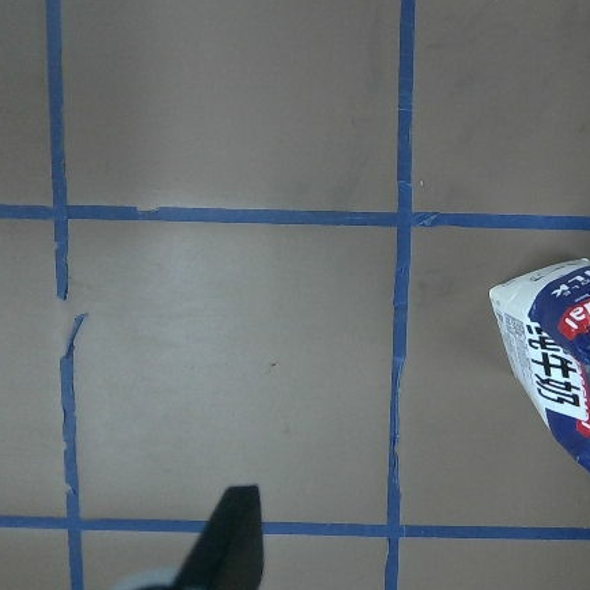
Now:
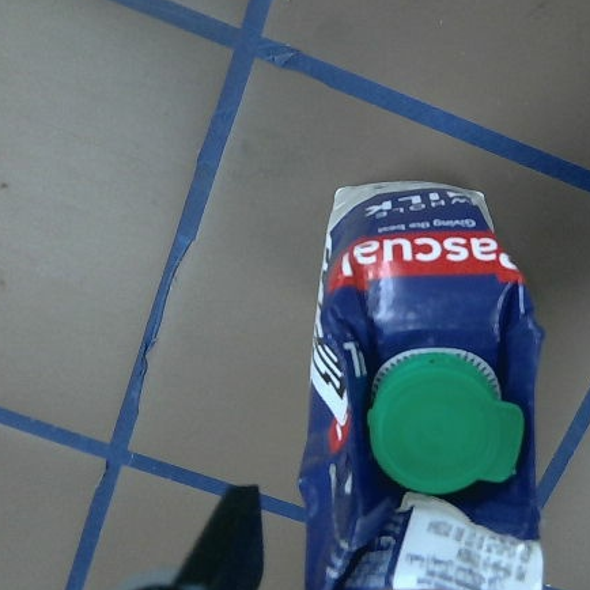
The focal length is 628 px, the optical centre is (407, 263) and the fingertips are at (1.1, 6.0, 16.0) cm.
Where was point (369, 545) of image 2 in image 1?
out of view
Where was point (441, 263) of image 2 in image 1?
out of view
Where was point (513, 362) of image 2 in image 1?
out of view
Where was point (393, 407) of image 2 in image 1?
out of view
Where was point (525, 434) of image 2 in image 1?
out of view
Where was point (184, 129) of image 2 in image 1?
[378, 288]
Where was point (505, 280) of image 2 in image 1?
out of view
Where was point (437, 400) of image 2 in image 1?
out of view
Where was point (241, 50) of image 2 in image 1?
[401, 226]
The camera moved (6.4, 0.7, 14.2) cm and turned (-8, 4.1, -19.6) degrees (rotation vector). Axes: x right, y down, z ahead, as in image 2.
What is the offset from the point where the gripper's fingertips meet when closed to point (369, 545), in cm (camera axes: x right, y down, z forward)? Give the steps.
Match in image 1: out of view, so can't triangulate
Depth by eye ≈ 15.3 cm
Right of the camera = (x - centre x) × depth / focal length = (369 - 407) × 15.3 / 628 = -0.9 cm
Down from the camera = (y - centre y) × depth / focal length = (545 - 263) × 15.3 / 628 = 6.9 cm
Offset = (right, down, depth) - fingertips = (-0.9, 6.9, 15.3) - (1.1, 6.0, 16.0) = (-2.0, 0.9, -0.7) cm
Would the fingertips close on that exact spot? maybe
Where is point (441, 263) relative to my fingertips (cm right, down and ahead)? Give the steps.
Match in image 1: out of view, so can't triangulate
Depth by eye ≈ 15.8 cm
Right of the camera = (x - centre x) × depth / focal length = (441 - 407) × 15.8 / 628 = 0.9 cm
Down from the camera = (y - centre y) × depth / focal length = (263 - 263) × 15.8 / 628 = 0.0 cm
Offset = (right, down, depth) - fingertips = (0.9, 0.0, 15.8) - (1.1, 6.0, 16.0) = (-0.2, -6.0, -0.2) cm
Would the fingertips close on that exact spot? no
